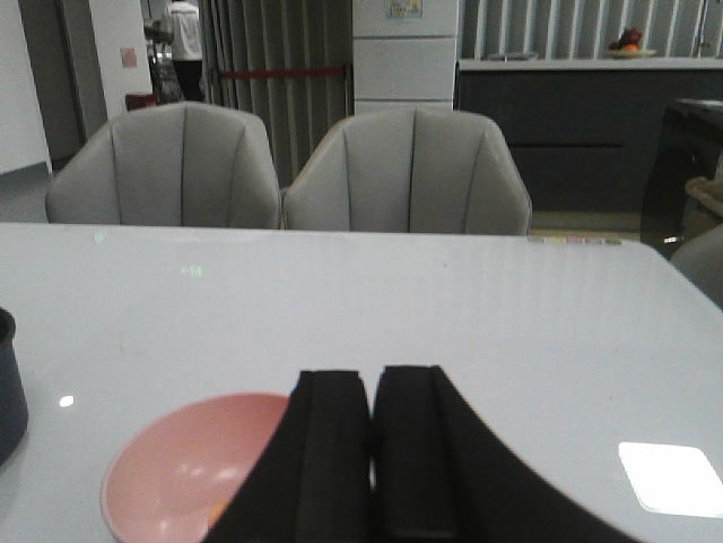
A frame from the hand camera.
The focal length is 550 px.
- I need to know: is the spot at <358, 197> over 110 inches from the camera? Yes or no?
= No.
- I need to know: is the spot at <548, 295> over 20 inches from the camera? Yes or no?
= Yes.
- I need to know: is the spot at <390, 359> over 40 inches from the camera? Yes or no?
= No.
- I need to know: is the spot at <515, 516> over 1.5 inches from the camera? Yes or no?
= Yes.
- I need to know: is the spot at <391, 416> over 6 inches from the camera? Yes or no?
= No.
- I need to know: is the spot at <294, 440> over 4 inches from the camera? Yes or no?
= No.
